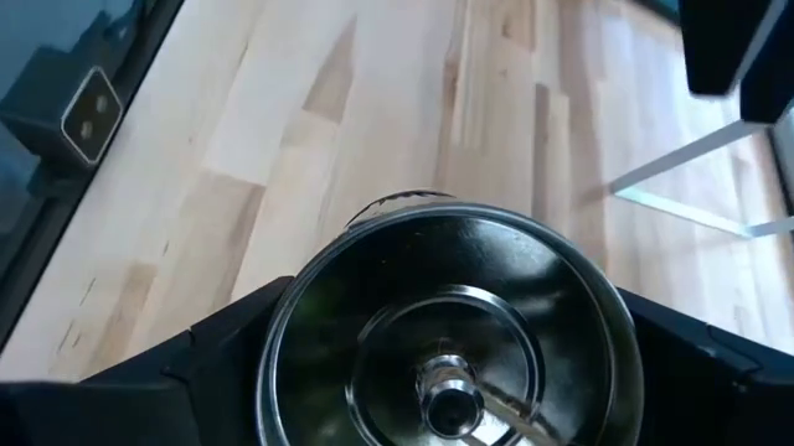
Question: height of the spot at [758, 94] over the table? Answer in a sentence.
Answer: The spot at [758, 94] is 8.0 inches above the table.

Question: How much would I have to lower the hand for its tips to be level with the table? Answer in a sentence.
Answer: The tool tip's height over the table is 6.8 inches.

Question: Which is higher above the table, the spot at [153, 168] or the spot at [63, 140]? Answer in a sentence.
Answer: The one that's higher is the spot at [63, 140].

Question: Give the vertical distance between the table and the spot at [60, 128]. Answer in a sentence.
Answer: The spot at [60, 128] is 2.0 inches above the table.

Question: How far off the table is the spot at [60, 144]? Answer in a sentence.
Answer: The spot at [60, 144] is 1.6 inches above the table.

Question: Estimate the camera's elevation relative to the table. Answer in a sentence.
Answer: The camera is 10.6 inches above the table.

